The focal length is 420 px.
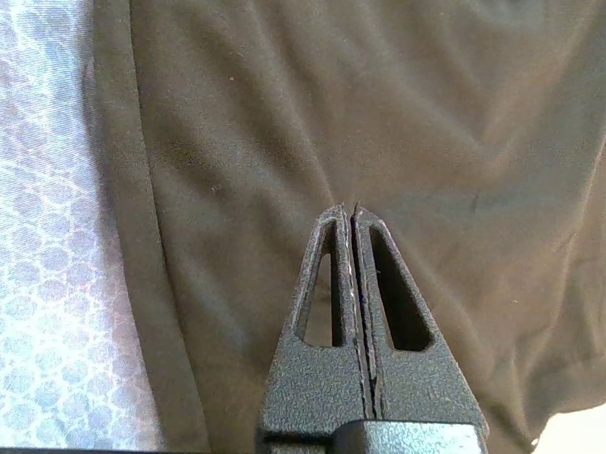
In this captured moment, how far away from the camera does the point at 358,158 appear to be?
0.158 metres

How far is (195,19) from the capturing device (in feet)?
0.409

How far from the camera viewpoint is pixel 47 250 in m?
0.118

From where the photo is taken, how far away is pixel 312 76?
0.482 ft

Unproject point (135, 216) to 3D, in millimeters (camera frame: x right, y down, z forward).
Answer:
(-48, -3, 123)

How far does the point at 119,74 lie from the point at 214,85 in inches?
1.04

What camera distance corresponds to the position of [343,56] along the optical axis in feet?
0.493

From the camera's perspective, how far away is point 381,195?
164 millimetres

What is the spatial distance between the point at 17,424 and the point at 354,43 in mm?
157

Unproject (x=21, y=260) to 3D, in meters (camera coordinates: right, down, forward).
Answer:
(-0.076, 0.009, 0.114)

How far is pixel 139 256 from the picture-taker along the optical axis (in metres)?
0.124

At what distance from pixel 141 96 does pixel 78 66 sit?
0.019 m

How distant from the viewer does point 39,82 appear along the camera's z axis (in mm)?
117

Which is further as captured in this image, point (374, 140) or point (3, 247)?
point (374, 140)

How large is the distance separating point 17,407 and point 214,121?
96 mm

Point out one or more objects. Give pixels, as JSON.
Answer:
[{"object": "black cloth", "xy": [479, 157]}]

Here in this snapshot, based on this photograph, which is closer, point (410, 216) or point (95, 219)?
point (95, 219)
